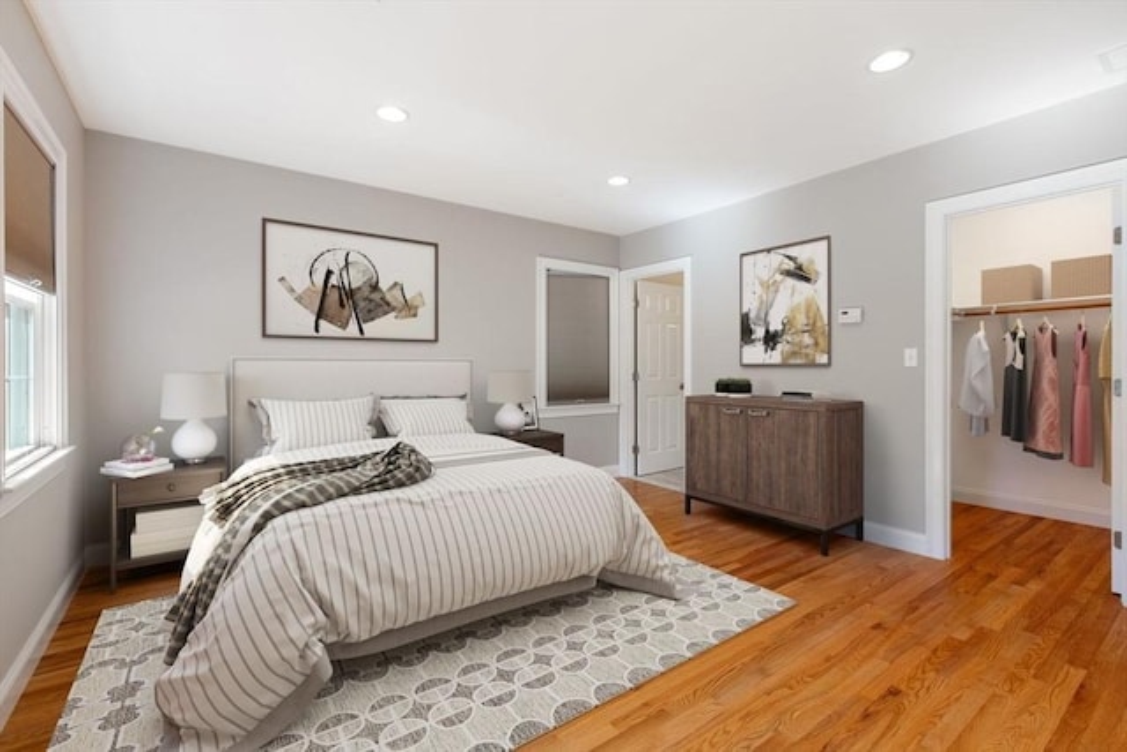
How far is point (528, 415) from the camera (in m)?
4.506
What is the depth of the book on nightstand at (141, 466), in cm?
274.0
